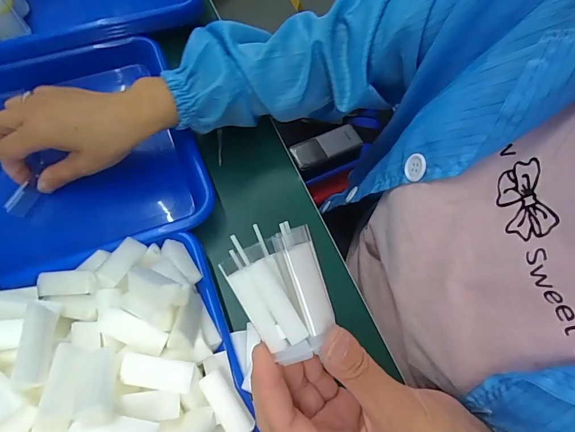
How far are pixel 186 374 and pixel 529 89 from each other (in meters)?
0.26

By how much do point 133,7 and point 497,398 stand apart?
0.58m

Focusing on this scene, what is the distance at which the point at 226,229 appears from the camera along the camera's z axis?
1.224ft

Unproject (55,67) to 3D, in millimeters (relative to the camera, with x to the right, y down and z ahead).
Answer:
(-251, -160, 410)

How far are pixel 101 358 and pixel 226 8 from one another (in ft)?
5.39

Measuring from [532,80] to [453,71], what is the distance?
0.11 metres

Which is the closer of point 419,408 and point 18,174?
point 419,408

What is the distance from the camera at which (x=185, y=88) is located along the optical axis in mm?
323

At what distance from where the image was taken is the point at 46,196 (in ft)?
1.17

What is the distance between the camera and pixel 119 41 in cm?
41.9

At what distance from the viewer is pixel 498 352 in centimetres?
22.1

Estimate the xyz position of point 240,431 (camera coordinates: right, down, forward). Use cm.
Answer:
(-3.1, 14.1, 24.9)

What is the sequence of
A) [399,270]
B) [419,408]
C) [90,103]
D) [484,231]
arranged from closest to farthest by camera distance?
[419,408] < [484,231] < [399,270] < [90,103]

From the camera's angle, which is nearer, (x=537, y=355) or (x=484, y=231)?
(x=537, y=355)

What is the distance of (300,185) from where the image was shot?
38.0cm

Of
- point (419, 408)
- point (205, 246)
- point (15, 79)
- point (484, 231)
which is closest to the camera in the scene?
point (419, 408)

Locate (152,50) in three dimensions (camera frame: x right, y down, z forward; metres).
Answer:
(-0.152, -0.187, 0.429)

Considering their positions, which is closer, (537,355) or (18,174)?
(537,355)

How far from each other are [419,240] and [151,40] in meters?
0.36

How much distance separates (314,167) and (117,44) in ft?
1.14

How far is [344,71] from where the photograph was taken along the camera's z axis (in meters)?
0.35

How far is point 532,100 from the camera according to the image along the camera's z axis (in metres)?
0.19

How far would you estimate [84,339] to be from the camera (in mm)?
262
